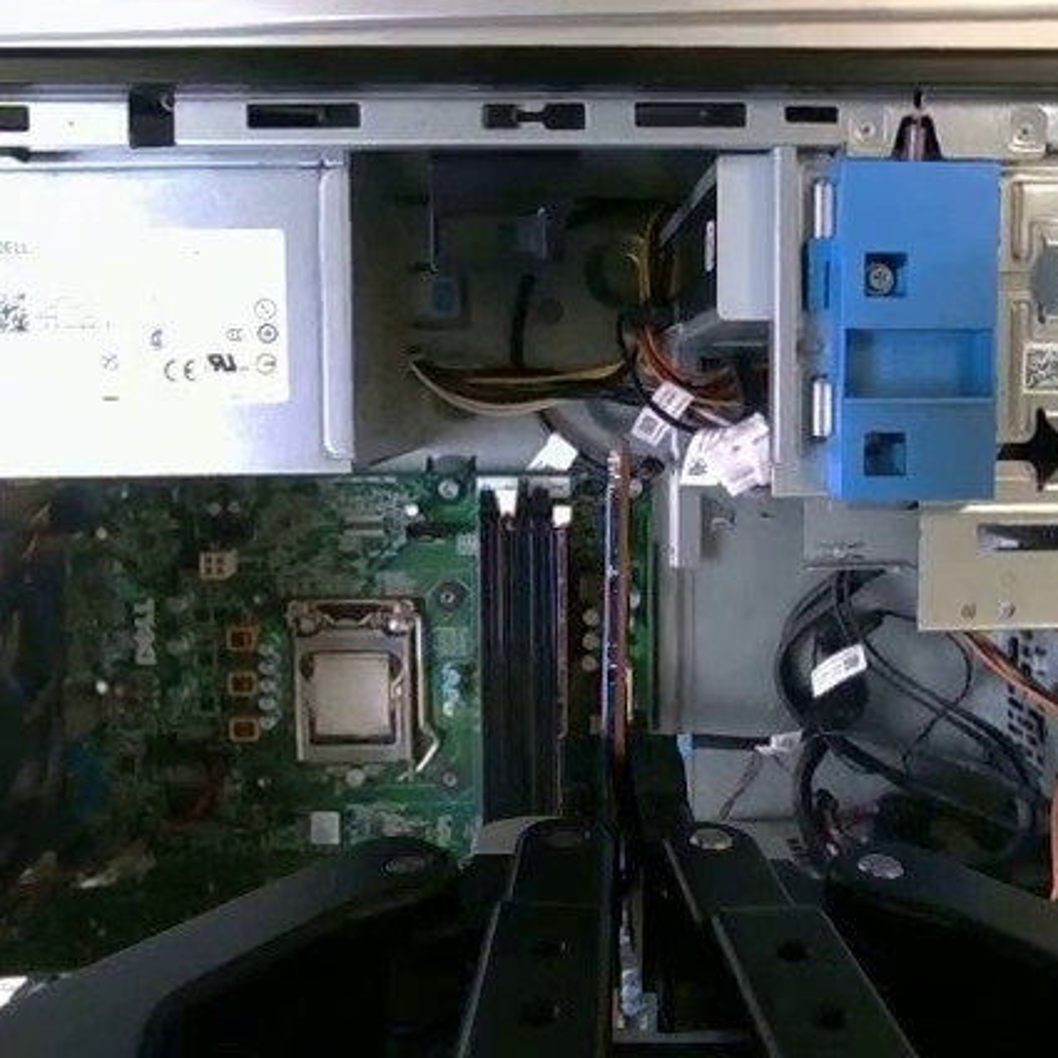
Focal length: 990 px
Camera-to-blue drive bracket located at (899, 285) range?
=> It's roughly 23.9 centimetres from the lens.
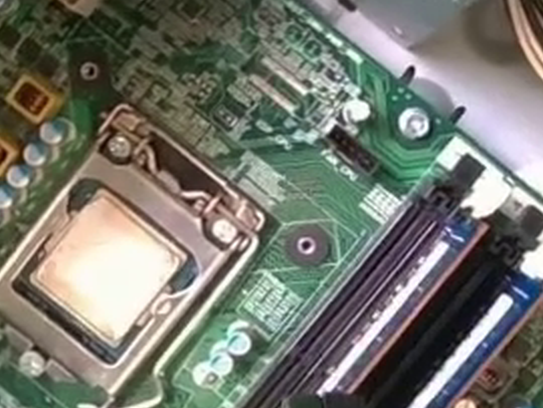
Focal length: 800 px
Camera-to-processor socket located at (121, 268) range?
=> It's roughly 21.1 centimetres from the lens.
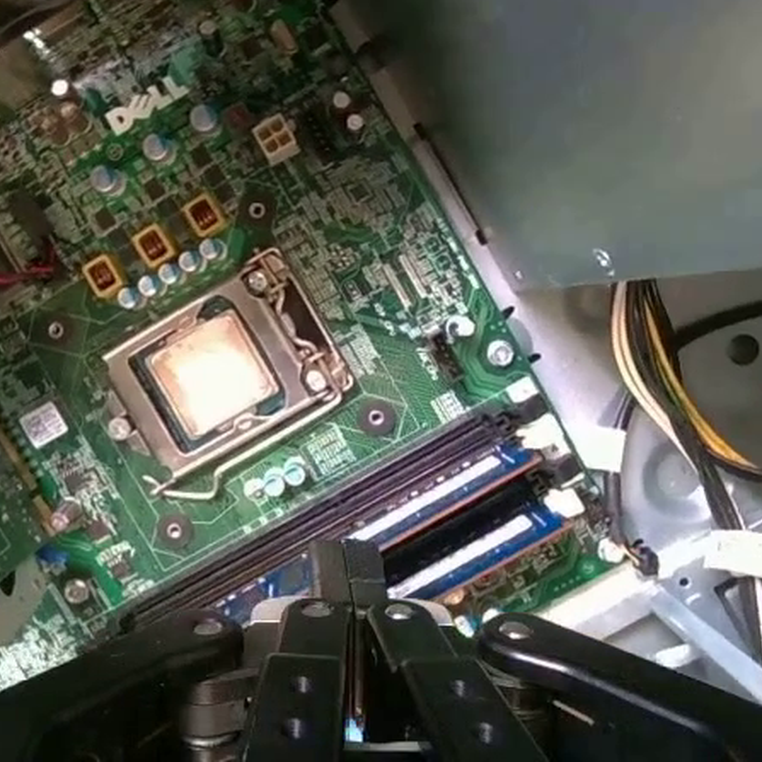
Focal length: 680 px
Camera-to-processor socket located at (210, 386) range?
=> It's roughly 21.0 centimetres from the lens.
